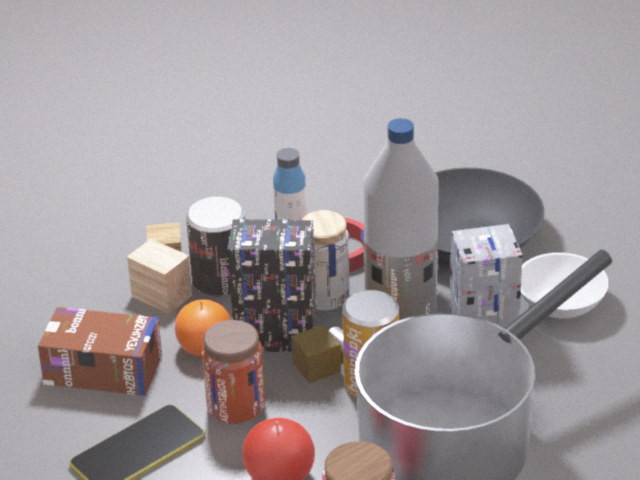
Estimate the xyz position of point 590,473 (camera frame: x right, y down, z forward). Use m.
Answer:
(0.306, 0.264, 2.027)

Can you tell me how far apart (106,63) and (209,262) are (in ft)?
2.038

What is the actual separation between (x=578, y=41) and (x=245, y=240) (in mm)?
876

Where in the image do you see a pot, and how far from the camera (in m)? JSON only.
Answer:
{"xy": [456, 389], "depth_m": 2.141}

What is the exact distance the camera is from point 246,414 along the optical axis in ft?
6.880

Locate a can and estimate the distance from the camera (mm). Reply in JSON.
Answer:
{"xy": [211, 243], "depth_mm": 2247}

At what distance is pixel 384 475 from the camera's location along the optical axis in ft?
6.200

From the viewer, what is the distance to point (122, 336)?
2.147 m

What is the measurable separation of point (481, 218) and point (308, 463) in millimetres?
556

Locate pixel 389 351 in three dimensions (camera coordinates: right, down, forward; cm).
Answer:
(8.1, 13.0, 208.4)

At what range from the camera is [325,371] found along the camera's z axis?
7.097 feet

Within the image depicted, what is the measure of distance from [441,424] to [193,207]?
1.429 ft

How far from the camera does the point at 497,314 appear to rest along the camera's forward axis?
2.184m

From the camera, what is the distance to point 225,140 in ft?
8.507

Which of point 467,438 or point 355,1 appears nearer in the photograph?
point 467,438

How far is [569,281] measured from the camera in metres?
2.092

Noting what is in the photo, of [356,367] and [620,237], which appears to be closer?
[356,367]

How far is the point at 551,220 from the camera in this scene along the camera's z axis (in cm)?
241.5

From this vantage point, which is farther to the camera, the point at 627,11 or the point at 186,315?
the point at 627,11
